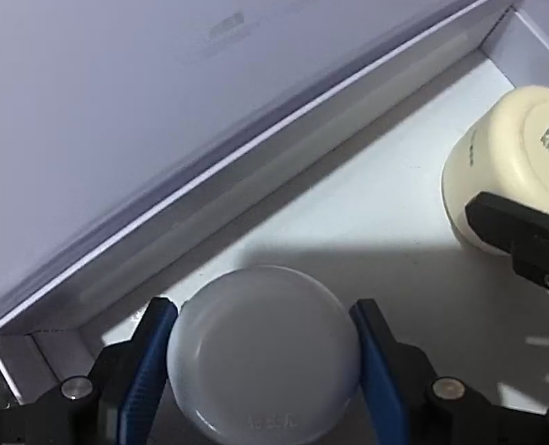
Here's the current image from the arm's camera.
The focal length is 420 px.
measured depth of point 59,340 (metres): 0.118
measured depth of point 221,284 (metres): 0.101
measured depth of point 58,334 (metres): 0.119
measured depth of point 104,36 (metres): 0.070
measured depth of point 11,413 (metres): 0.070
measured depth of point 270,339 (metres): 0.096
